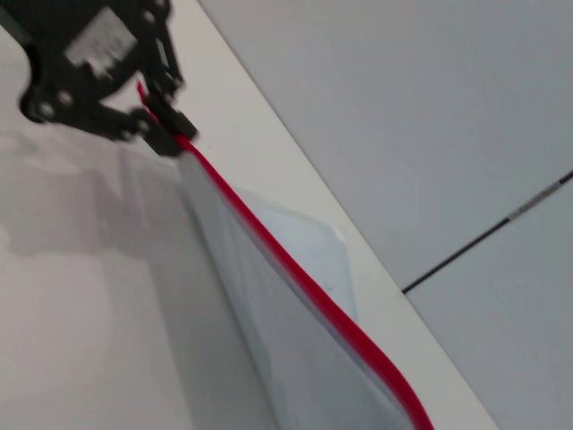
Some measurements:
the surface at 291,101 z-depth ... 0.507 meters
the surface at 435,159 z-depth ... 0.423 meters
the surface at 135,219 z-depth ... 0.351 meters
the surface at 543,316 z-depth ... 0.398 meters
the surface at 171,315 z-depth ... 0.324 meters
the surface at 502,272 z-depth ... 0.412 meters
